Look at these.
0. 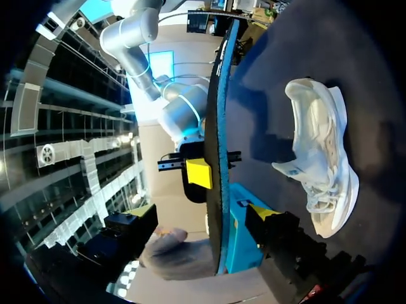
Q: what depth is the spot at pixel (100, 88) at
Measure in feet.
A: Approx. 11.9 feet.
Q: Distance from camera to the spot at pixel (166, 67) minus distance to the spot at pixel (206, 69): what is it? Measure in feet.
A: Approx. -1.7 feet.
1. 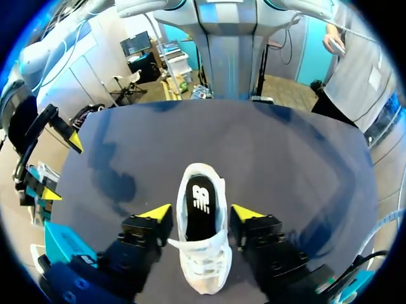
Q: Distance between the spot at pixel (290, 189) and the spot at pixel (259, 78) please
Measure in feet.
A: Approx. 3.9 feet.
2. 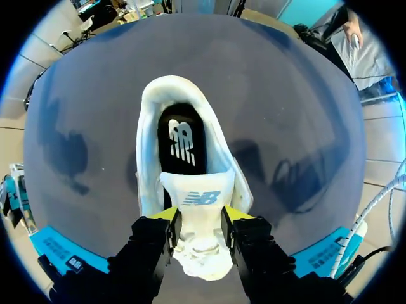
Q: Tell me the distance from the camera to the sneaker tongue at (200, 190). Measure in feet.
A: Approx. 0.3 feet.
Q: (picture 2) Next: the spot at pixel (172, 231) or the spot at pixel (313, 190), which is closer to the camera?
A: The spot at pixel (172, 231).
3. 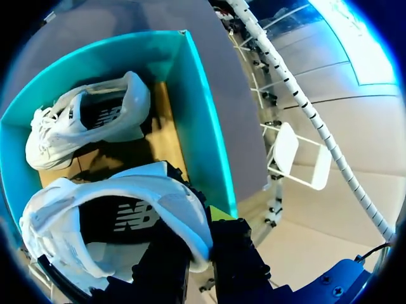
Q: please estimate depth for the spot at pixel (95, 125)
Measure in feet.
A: Approx. 0.5 feet.
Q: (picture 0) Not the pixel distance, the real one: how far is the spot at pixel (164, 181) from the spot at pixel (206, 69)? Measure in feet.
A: Approx. 7.2 feet.
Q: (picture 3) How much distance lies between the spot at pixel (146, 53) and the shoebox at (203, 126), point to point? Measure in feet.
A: Approx. 0.4 feet.
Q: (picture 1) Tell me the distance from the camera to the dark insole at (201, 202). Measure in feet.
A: Approx. 0.8 feet.
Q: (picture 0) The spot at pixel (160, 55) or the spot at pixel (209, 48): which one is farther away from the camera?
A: The spot at pixel (209, 48).
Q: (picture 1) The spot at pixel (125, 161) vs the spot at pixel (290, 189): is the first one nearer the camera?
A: No.
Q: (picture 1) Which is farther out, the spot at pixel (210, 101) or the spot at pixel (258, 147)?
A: The spot at pixel (210, 101).
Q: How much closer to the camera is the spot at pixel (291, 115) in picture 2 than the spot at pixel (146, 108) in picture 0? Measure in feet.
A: 5.2 feet.
